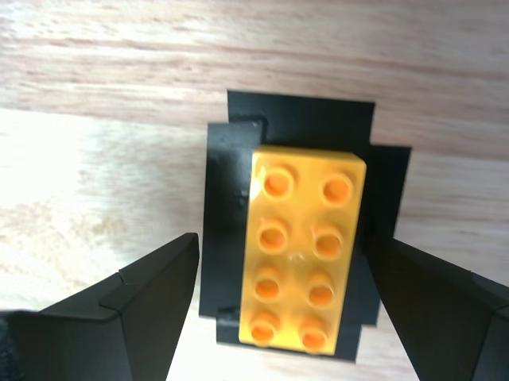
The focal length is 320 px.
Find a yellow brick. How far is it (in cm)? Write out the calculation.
Pixel: (306, 190)
Opposite edges: (246, 246), (350, 254)
Size in pixels = √((350 − 246)² + (254 − 246)²) = 104 px
Real size ≈ 3.3 cm
Depth = focal length × real size / size in pixels = 320 × 3.3 / 104 = 10.2 cm
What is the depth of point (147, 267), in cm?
7.6
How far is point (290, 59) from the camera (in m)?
0.10
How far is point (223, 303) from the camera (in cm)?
13.1
